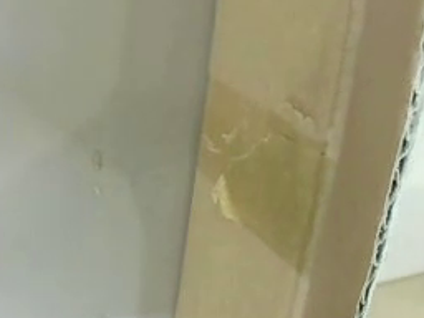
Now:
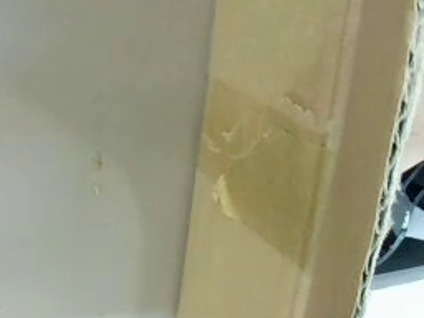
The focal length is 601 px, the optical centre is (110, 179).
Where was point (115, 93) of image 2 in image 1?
[115, 95]
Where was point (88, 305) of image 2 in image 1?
[88, 307]
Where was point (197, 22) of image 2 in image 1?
[198, 23]
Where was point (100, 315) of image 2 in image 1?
[100, 317]
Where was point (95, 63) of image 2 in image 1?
[95, 65]
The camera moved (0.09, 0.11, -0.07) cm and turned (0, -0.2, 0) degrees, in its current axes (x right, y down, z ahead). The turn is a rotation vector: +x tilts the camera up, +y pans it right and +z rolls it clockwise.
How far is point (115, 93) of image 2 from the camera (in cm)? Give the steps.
In image 1: (115, 95)
Lens distortion: small
With the camera's turn undone = (115, 95) rotated by (0, 0.2, 0) degrees = (117, 95)
Disparity in x = 117 - 115 = 2 px, too small to triangulate
Estimated depth ≈ 27.5 cm
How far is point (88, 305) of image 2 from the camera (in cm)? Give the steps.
In image 1: (88, 307)
Lens distortion: small
With the camera's turn undone = (88, 307) rotated by (0, 0.2, 0) degrees = (90, 307)
Disparity in x = 90 - 88 = 2 px, too small to triangulate
Estimated depth ≈ 31.6 cm
